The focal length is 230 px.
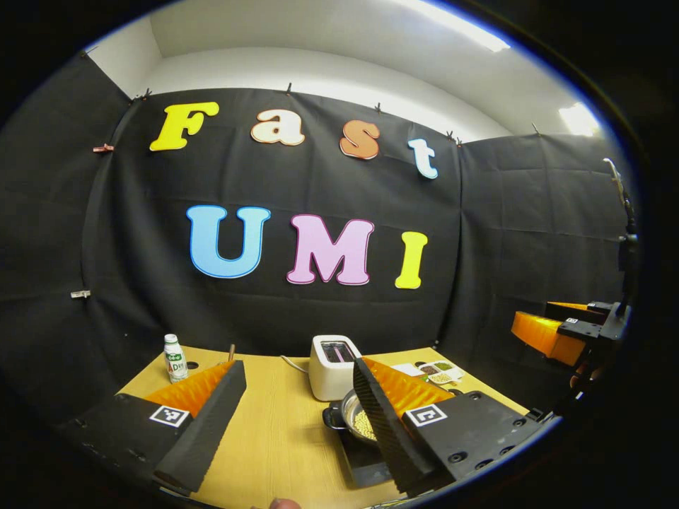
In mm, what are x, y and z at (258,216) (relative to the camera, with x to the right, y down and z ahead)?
(-315, -172, 853)

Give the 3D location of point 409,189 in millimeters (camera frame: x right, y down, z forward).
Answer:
(365, -367, 1083)

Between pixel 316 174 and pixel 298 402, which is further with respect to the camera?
pixel 316 174

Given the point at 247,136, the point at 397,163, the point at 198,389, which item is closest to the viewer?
the point at 198,389

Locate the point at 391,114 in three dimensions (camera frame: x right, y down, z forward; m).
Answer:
(0.338, -0.901, 1.057)

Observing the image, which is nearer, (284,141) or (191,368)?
(191,368)

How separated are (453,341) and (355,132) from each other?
1372mm

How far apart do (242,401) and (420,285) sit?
0.974 m

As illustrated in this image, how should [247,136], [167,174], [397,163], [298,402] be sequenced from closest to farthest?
[298,402] < [167,174] < [247,136] < [397,163]

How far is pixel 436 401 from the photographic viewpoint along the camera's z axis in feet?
0.258

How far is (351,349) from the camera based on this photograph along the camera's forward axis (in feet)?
2.096

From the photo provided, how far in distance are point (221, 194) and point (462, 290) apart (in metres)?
1.305

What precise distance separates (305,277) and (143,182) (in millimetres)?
853

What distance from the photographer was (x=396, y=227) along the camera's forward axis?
1.061 m

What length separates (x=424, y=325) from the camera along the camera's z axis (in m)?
1.145

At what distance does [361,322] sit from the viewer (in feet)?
3.353

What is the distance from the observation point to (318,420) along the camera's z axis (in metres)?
0.463

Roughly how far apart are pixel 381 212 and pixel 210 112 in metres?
0.977

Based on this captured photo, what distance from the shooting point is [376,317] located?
104.6 cm

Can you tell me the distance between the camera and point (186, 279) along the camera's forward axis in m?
0.746

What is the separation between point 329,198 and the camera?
954 millimetres

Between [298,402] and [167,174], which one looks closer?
[298,402]

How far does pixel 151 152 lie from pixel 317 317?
3.727ft
